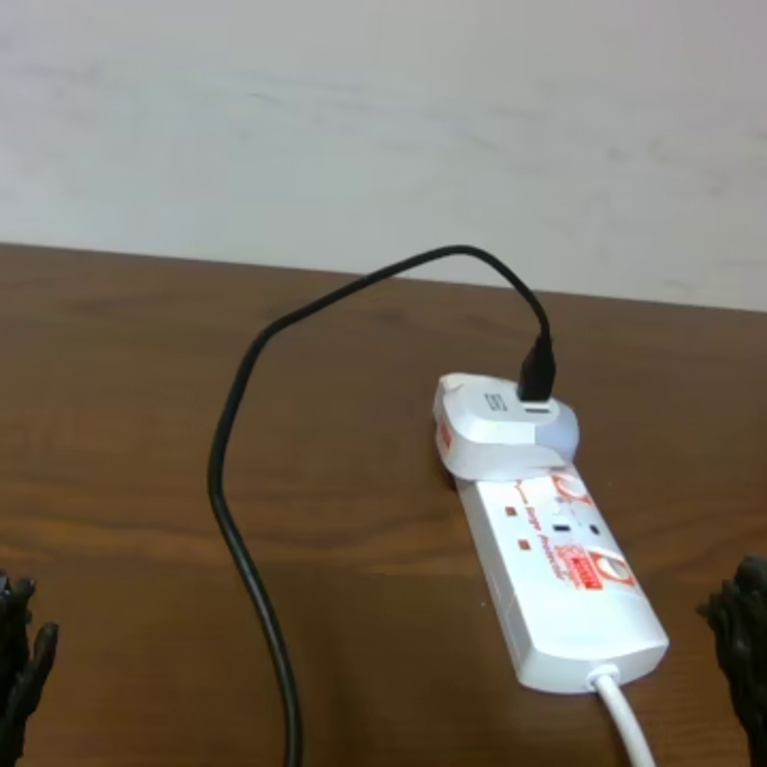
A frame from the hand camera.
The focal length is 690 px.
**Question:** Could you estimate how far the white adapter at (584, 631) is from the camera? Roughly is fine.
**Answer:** The depth is 28 centimetres.

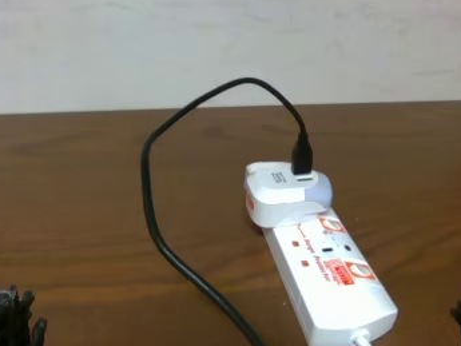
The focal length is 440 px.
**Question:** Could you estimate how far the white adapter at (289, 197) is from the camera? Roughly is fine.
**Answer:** The depth is 35 centimetres.

